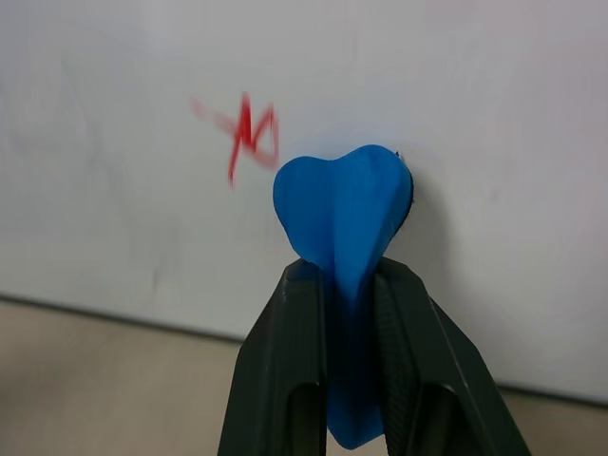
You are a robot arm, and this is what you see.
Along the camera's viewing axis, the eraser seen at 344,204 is 8.9 centimeters out.
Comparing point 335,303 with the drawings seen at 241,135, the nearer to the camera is point 335,303.
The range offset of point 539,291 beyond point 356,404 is 3.7 centimeters.
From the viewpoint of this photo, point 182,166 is 11.6 centimeters away.
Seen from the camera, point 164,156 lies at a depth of 11.5 centimeters.
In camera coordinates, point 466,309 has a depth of 12.8 centimeters.
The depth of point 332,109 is 10.0 centimeters.
